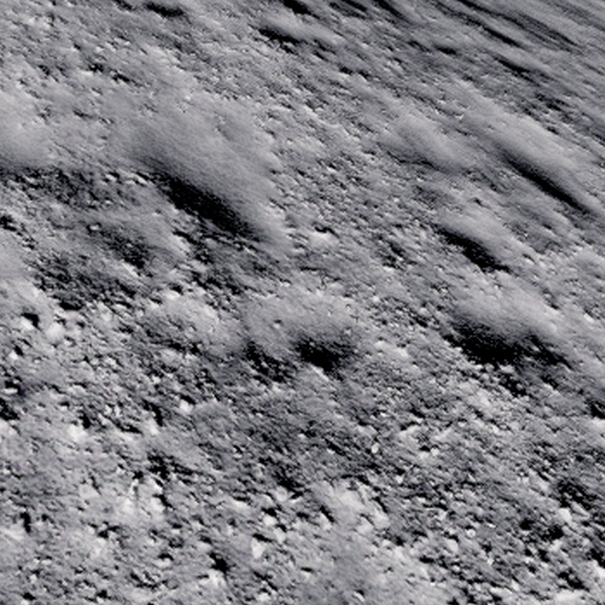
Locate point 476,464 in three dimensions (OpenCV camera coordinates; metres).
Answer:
(1.01, 0.92, 3.54)

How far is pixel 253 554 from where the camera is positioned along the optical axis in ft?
9.02

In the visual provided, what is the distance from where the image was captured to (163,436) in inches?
113

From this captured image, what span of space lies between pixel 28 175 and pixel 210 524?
240 centimetres

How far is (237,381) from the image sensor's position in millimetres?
3218

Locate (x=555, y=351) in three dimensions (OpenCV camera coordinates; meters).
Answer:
(1.91, 0.33, 4.44)

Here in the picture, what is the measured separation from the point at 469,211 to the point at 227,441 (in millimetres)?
3321

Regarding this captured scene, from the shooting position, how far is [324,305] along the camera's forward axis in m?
3.80

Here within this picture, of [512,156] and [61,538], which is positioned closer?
[61,538]

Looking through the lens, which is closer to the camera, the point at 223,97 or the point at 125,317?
the point at 125,317

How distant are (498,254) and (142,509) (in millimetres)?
3607

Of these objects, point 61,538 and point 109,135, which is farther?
point 109,135

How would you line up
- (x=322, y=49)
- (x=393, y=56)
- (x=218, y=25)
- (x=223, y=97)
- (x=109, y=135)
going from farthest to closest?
(x=393, y=56), (x=322, y=49), (x=218, y=25), (x=223, y=97), (x=109, y=135)

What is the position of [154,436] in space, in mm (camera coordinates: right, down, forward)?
(-745, 644, 2859)

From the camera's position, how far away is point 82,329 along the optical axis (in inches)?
119

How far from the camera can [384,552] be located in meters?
3.01

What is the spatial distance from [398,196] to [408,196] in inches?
4.7

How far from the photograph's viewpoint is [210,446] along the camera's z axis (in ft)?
9.66

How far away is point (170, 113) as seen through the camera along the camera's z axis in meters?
4.38

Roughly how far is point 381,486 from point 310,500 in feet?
1.42

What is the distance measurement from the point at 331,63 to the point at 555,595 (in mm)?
5137

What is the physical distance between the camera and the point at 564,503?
363 centimetres

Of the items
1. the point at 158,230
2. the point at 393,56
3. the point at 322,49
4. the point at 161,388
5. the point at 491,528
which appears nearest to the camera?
the point at 161,388
